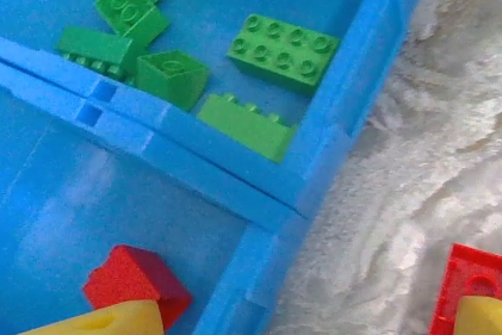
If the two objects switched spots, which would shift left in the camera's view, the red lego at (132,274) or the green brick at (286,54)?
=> the green brick
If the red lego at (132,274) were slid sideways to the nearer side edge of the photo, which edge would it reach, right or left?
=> left
